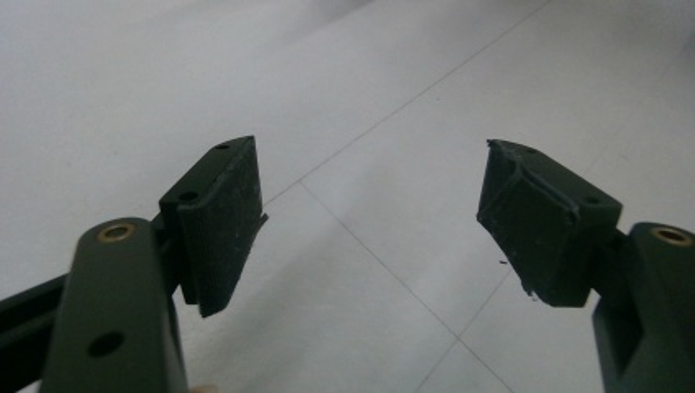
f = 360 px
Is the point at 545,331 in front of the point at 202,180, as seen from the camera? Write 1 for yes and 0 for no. 0
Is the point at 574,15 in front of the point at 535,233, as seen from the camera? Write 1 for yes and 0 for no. 0
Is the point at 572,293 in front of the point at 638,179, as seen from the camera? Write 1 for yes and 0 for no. 1
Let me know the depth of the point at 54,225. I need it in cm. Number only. 14
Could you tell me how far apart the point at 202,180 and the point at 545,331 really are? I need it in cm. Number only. 14
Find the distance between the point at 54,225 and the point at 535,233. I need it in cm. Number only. 17
